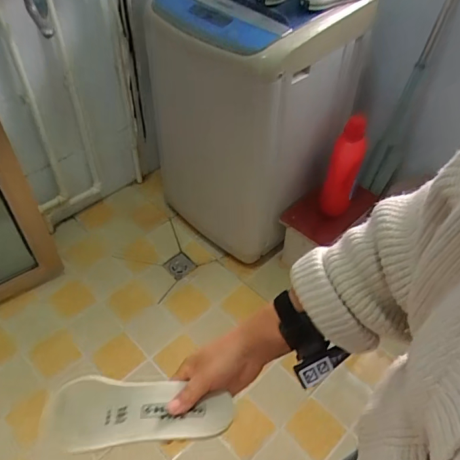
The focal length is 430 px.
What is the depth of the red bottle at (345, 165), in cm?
145.2
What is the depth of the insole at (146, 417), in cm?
50.7
